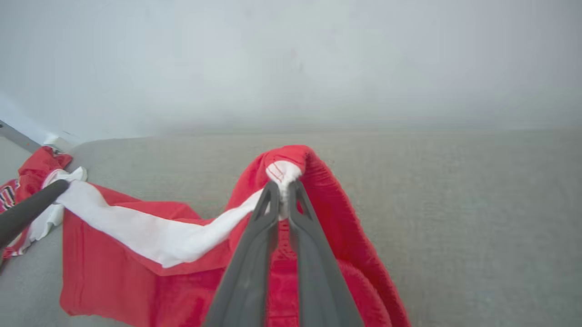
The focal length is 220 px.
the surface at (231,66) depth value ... 0.421 m
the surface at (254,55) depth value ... 0.397 m
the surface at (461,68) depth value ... 0.359 m
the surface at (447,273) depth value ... 0.185 m
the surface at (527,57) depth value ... 0.326 m
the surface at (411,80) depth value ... 0.387 m
